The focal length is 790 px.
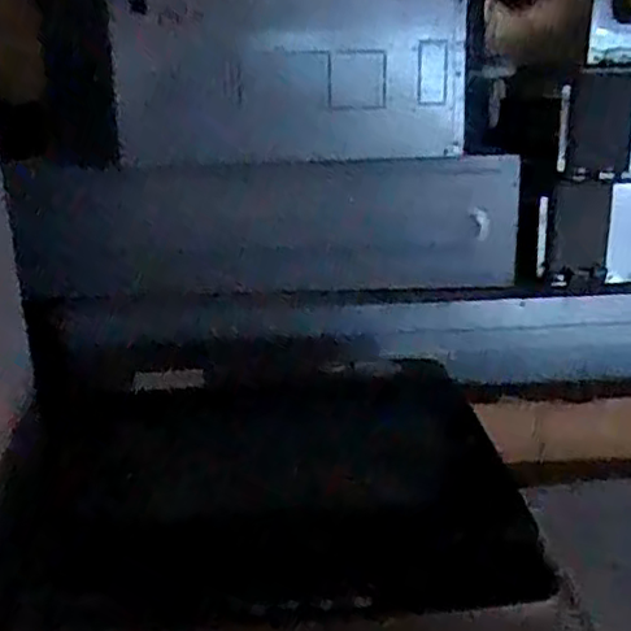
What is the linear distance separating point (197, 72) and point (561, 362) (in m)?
0.780

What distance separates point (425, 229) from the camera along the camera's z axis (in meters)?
1.375

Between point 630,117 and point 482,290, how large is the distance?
44.1 centimetres

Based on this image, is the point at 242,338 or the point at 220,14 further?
the point at 242,338

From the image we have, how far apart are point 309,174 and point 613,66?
580 mm

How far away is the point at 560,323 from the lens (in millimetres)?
1347

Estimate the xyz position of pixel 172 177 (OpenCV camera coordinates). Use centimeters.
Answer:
(-24.2, -23.3, 133.3)

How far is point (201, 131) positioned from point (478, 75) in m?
0.481

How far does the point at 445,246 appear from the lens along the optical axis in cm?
139.2

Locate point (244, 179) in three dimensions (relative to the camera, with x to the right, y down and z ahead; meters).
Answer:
(-0.118, -0.225, 1.313)

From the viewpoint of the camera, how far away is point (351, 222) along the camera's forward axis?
4.442ft

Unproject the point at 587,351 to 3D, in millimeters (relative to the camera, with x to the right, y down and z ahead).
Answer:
(471, 62, 1367)

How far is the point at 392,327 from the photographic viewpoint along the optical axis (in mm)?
1373

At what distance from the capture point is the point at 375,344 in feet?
4.526

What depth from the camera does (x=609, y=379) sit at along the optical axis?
140.7 centimetres

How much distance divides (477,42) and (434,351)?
521 mm

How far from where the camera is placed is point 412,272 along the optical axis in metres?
1.396

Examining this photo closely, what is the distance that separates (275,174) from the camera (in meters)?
1.308

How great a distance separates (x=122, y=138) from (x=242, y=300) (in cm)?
33.5

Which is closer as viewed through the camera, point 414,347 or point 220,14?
point 220,14
